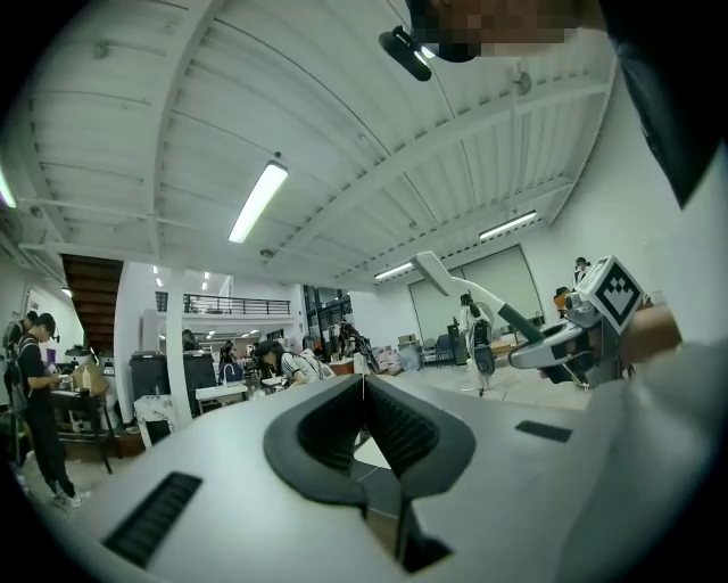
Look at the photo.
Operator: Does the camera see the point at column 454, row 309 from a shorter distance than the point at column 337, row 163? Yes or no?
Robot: no
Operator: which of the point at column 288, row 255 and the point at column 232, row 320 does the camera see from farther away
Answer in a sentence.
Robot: My answer is the point at column 232, row 320.
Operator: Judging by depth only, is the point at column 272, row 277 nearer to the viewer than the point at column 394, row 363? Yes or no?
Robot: yes
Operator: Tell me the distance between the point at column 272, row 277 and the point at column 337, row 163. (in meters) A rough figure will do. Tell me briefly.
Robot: Looks like 2.5 m.
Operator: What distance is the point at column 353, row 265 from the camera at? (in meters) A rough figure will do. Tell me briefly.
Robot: Around 4.1 m.
